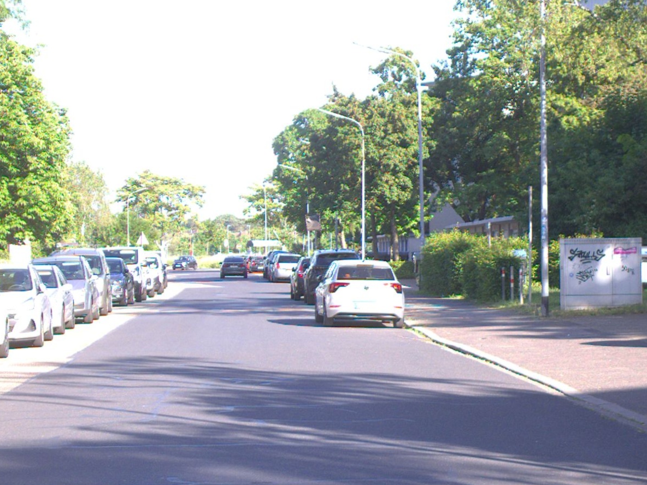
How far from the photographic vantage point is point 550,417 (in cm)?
1748

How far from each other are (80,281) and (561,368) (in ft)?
53.9

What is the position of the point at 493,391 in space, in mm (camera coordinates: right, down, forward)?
(1887, 1643, 20772)

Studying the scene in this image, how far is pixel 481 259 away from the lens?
179 ft

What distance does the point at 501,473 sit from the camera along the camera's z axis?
12.9 metres

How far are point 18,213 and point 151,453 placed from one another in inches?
2209

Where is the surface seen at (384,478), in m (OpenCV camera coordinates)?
(0.42, 1.58, 12.61)

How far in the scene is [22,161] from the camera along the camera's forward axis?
6932cm

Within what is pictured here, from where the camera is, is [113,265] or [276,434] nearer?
[276,434]

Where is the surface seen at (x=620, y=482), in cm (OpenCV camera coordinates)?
(198, 159, 1250)

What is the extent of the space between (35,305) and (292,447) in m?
18.6

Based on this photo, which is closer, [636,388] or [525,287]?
[636,388]

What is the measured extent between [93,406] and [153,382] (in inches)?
134

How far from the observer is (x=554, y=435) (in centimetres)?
1567

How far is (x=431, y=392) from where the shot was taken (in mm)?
20486

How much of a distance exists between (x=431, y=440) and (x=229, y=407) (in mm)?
3503

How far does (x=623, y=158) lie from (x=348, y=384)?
44.6 meters

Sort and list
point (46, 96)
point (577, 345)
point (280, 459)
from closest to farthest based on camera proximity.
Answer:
1. point (280, 459)
2. point (577, 345)
3. point (46, 96)

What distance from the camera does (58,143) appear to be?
6872cm

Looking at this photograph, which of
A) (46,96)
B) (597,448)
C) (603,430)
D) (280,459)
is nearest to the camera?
(280,459)

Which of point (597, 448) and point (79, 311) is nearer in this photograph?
point (597, 448)

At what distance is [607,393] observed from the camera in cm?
2072

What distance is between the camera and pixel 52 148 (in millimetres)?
69822
